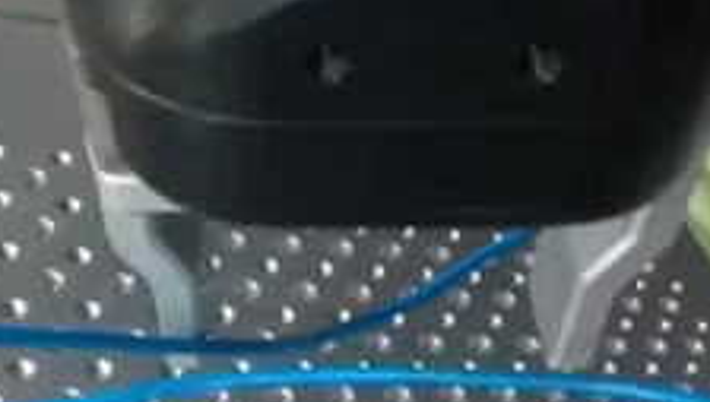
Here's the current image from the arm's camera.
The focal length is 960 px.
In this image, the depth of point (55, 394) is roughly 0.237 m.
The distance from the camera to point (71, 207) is 0.287 m.
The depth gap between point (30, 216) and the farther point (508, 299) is 0.068 m.
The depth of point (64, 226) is 0.278 m.
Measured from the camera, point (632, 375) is 0.340 m away.
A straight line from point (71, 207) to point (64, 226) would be 0.011 m long.
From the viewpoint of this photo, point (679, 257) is 0.408 m away.
